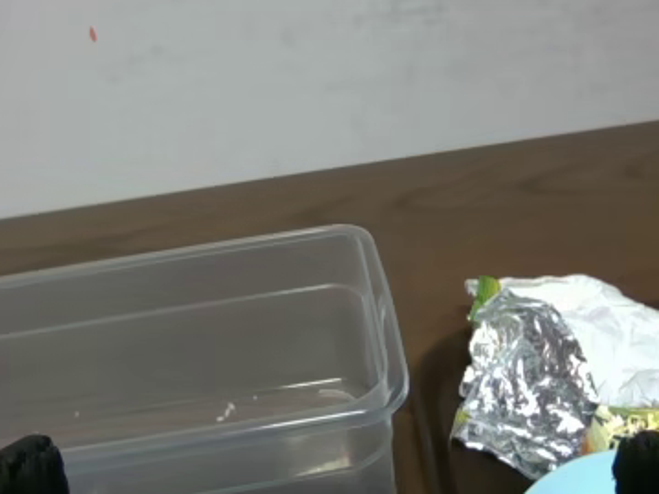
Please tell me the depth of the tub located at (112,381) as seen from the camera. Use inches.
13.6 inches
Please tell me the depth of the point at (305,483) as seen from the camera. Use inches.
8.6 inches
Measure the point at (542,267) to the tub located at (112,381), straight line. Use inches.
11.4 inches
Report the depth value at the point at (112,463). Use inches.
8.2 inches
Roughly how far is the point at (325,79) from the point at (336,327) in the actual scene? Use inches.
12.2 inches
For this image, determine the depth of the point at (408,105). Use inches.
22.7 inches
